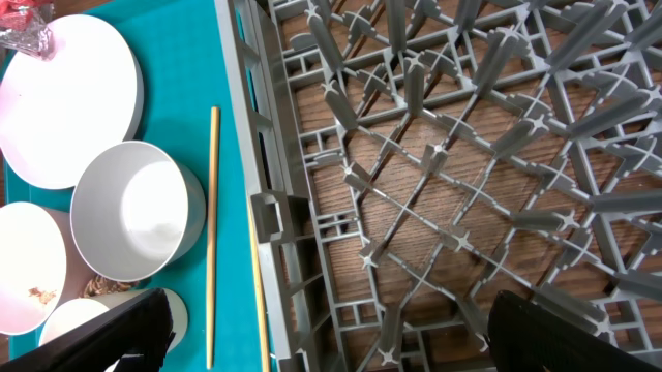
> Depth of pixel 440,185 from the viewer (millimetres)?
277 millimetres
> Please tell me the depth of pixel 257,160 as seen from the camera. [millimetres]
209 millimetres
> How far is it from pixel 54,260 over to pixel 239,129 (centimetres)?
29.6 centimetres
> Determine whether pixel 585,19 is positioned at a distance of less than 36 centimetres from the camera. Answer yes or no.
yes
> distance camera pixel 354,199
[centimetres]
27.9 centimetres
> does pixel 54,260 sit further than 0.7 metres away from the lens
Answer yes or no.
no
